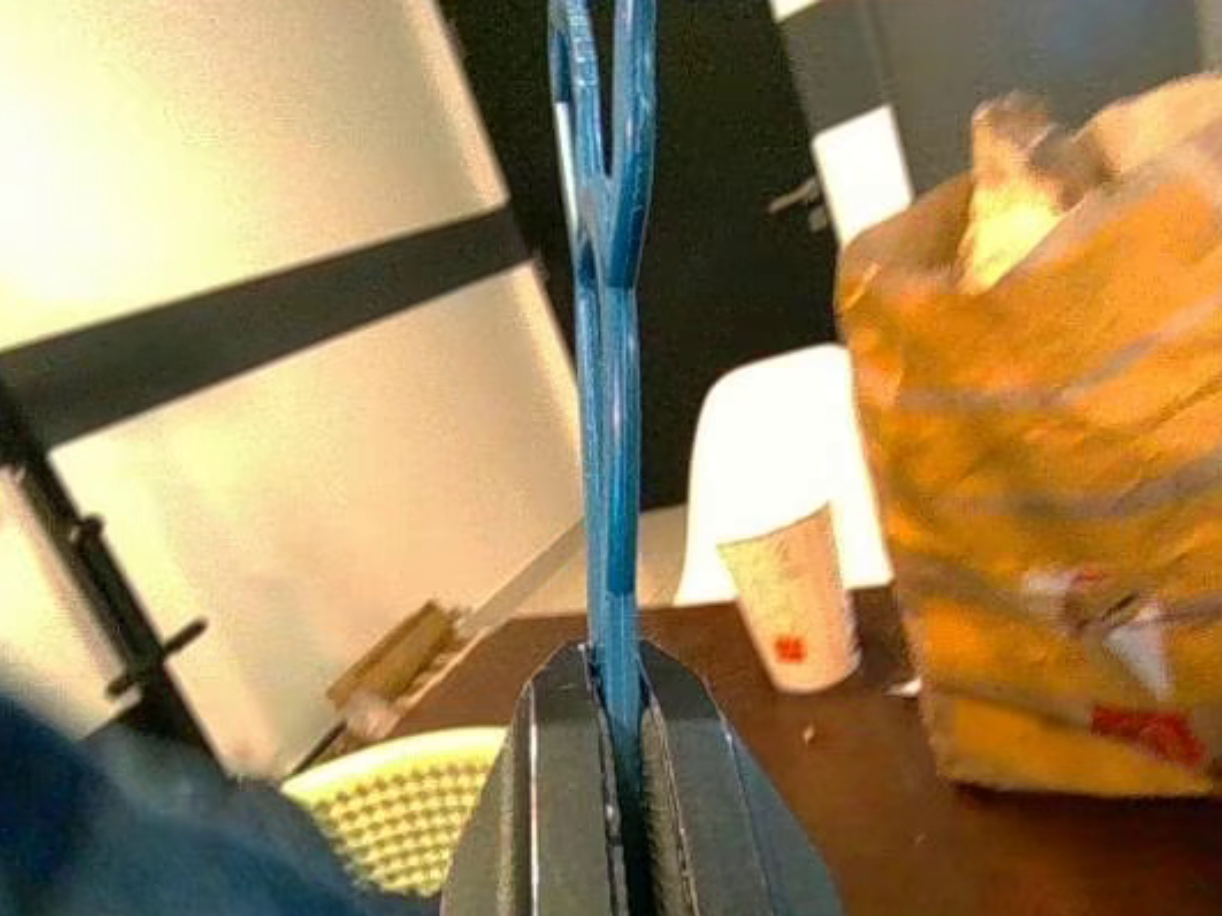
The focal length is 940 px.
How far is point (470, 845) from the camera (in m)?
0.079
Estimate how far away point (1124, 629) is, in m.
0.344
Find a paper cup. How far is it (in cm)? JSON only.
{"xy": [795, 604], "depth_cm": 57.5}
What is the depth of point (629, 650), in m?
0.094
